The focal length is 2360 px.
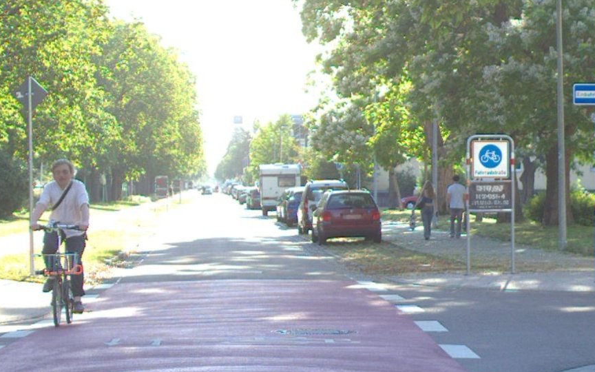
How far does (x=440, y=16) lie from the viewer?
59087mm

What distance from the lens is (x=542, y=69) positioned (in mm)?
54886

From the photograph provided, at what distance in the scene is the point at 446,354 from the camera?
20721mm

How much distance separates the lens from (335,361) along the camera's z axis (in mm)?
19880

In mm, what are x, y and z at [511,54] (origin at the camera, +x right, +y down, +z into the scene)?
(5437, -3322, 59904)

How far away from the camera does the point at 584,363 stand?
65.6ft

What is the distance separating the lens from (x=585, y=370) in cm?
1947

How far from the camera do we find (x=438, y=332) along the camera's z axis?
2343 cm

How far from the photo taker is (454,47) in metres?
60.0

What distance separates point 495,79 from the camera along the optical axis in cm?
6549
